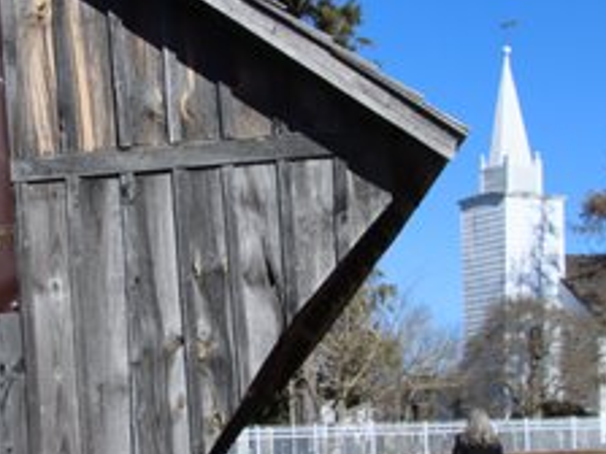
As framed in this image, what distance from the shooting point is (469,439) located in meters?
16.9

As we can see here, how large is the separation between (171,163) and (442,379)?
5233cm

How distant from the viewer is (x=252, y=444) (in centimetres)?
4263

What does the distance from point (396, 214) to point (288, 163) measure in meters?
0.99

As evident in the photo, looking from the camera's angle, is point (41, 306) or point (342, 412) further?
point (342, 412)

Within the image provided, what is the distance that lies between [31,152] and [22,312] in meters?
0.79

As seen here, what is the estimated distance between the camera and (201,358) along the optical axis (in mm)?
6942

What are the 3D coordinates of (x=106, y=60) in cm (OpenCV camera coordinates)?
(-97, -82, 719)

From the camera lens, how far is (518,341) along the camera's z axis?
6086cm

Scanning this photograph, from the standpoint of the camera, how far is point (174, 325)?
6.97 m

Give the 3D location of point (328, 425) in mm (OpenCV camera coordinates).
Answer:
(772, 6145, 45656)

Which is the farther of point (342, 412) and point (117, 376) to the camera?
point (342, 412)

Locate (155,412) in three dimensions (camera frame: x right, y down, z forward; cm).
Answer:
(-70, 88, 695)

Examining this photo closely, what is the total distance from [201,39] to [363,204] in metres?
1.13

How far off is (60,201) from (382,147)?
159cm

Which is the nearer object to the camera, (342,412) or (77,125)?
(77,125)

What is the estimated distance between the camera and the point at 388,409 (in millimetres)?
55875

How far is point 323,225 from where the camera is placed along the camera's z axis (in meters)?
7.01

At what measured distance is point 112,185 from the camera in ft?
23.3

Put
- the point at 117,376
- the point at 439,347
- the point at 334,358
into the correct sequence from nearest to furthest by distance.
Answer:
the point at 117,376 < the point at 334,358 < the point at 439,347

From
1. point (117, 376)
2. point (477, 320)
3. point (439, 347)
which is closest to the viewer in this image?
point (117, 376)

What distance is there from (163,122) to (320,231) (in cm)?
93

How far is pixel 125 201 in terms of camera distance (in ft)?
23.3
